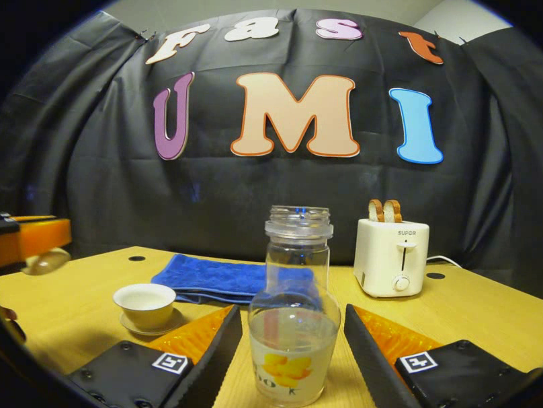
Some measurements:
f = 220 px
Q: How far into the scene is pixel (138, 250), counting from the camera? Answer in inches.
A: Looks like 25.8 in.
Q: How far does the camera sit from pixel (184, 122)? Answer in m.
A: About 0.586 m.
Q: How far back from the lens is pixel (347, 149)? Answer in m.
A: About 0.576 m from the camera.
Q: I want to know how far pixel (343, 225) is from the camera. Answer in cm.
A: Approximately 59.3 cm.
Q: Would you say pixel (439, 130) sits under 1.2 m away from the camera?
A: Yep.
